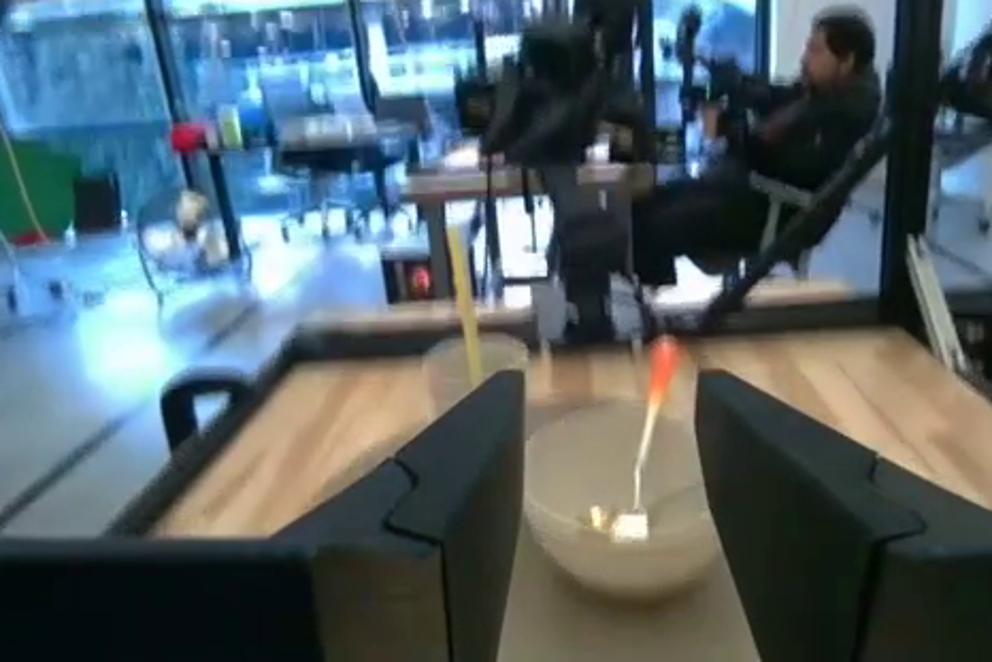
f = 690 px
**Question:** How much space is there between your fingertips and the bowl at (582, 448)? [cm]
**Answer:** 42.2 centimeters

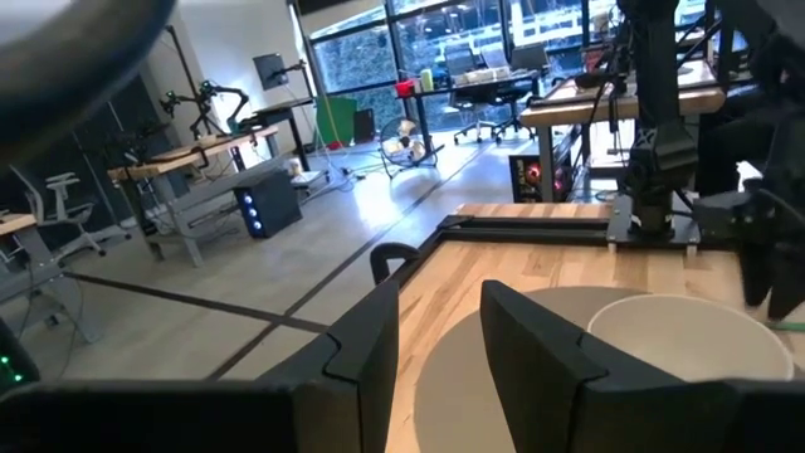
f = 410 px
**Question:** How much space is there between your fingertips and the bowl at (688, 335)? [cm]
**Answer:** 38.3 centimeters

